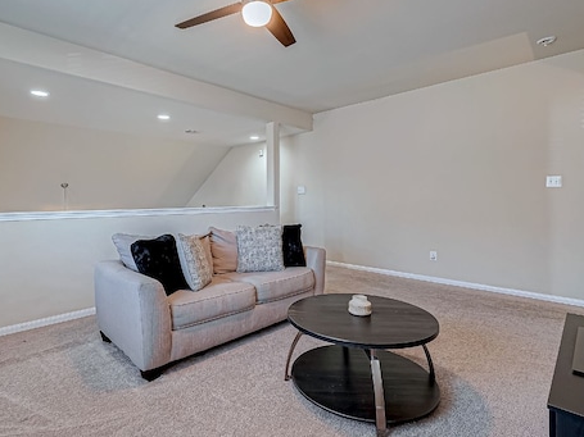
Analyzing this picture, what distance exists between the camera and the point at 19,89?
2.93 meters

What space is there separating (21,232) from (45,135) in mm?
2196

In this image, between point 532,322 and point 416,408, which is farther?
point 532,322

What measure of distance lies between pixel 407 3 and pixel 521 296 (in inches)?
122

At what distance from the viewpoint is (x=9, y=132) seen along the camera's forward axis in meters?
3.86

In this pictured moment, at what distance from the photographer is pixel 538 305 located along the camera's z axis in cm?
359

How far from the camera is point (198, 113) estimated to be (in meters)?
4.14

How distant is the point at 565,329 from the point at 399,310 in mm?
724

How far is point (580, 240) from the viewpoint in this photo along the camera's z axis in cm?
355

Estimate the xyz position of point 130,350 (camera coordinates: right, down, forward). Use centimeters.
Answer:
(-98, 79, 204)

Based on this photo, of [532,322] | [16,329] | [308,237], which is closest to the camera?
[16,329]

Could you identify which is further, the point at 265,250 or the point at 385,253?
the point at 385,253

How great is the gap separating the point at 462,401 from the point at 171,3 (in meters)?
2.92

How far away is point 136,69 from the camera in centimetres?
308

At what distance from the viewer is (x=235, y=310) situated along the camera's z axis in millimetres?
2390

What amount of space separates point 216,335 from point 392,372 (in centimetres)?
109

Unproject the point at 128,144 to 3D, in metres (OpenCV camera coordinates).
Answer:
(-2.54, -1.16, 5.08)

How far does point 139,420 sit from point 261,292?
1.15 meters

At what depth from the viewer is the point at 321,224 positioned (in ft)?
18.2

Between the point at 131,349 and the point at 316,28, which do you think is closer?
the point at 131,349

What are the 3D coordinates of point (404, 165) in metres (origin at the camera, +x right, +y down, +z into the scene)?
(1.43, -0.70, 4.61)

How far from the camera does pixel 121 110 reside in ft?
12.4

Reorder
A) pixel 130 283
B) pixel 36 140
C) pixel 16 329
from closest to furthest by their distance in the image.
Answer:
pixel 130 283 < pixel 16 329 < pixel 36 140
